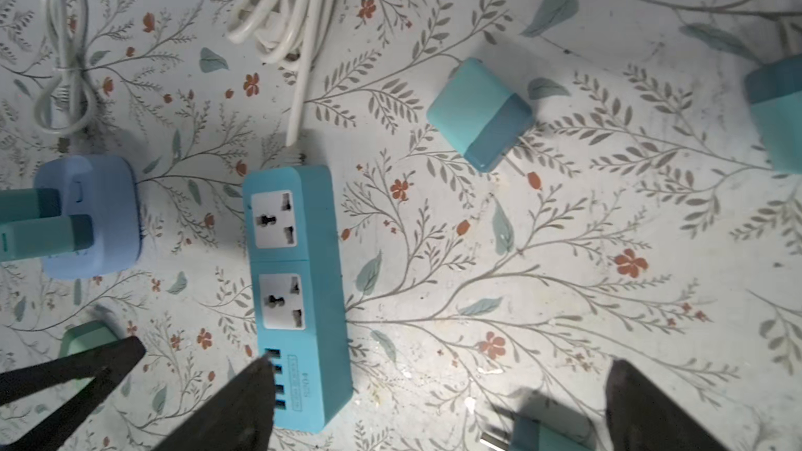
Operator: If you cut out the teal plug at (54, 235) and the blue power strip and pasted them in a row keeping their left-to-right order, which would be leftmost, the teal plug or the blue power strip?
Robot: the teal plug
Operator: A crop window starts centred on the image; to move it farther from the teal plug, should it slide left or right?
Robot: right
